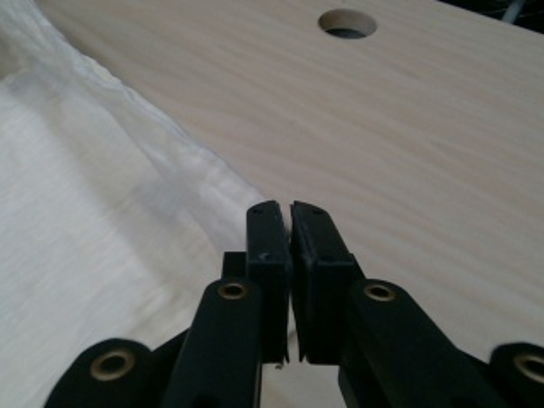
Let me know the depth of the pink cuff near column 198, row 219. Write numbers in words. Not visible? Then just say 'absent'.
absent
Find a pale cloth and give the pixel. Not visible? Then just say 'absent'.
column 16, row 237
What depth does the camera see the surface at column 211, row 315 at? Write numbers in words.
sixty-three millimetres
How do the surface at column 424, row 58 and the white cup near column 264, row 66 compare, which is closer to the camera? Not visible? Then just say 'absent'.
absent
